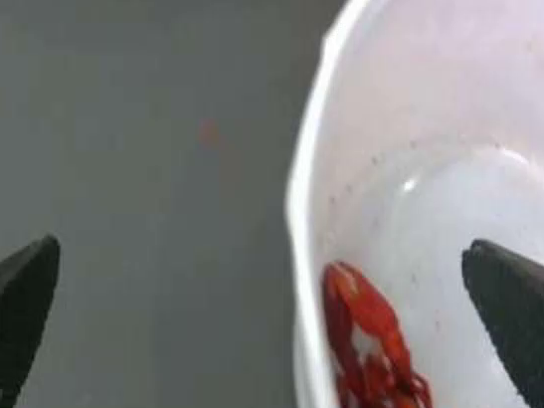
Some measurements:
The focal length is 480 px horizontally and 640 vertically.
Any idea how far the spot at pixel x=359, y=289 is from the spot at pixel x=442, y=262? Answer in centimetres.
5.5
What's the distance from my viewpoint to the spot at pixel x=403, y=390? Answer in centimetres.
19.9
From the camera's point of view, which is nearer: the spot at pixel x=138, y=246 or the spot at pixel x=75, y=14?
spot at pixel x=138, y=246
